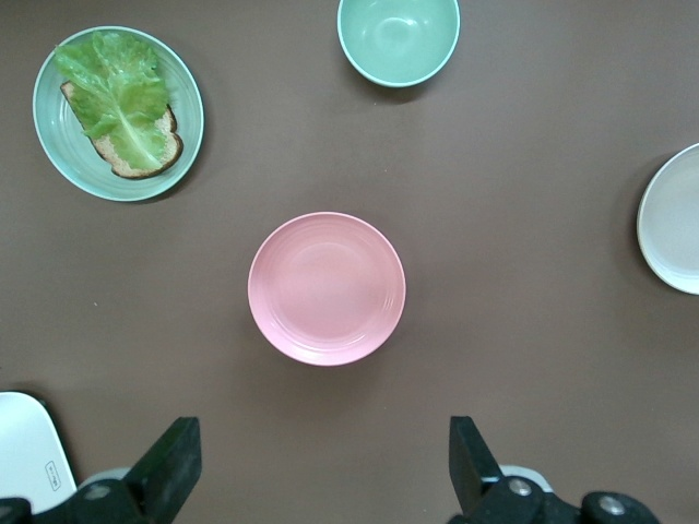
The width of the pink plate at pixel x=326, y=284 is twenty centimetres.
